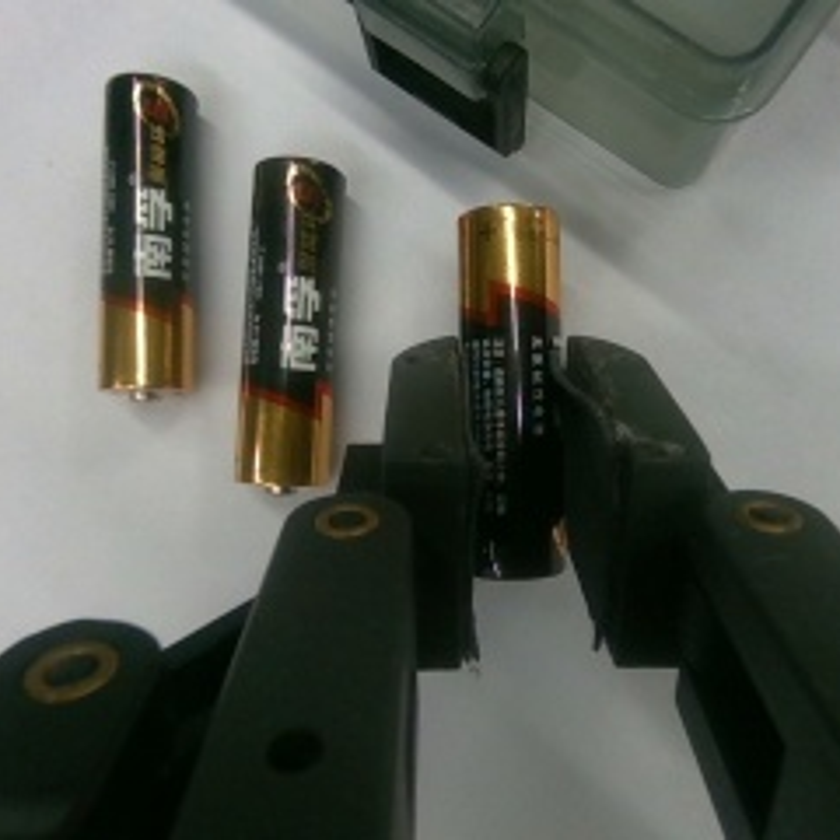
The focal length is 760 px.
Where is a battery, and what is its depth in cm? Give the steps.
Position in the image: (285, 414)
Edges: (281, 492), (298, 160)
Span in pixels = √((298 - 281)² + (492 - 160)²) = 332 px
Physical span ≈ 4.9 cm
Depth = focal length × physical span / span in pixels = 760 × 4.9 / 332 = 11.2 cm
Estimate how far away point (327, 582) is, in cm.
6.4
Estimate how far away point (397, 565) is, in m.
0.067
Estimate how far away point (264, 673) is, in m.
0.055
